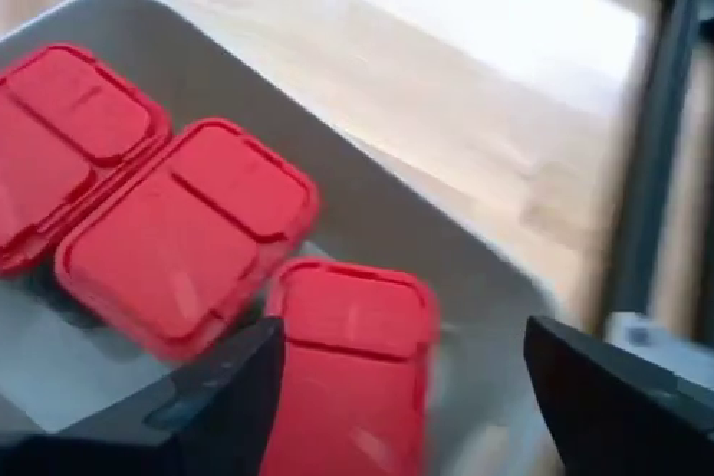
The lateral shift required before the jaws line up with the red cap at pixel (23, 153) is 4.3 in to the left.
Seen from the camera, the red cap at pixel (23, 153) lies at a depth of 5.2 in.
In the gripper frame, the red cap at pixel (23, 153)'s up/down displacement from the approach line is 1.4 in up.
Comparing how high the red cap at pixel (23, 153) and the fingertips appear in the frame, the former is higher.
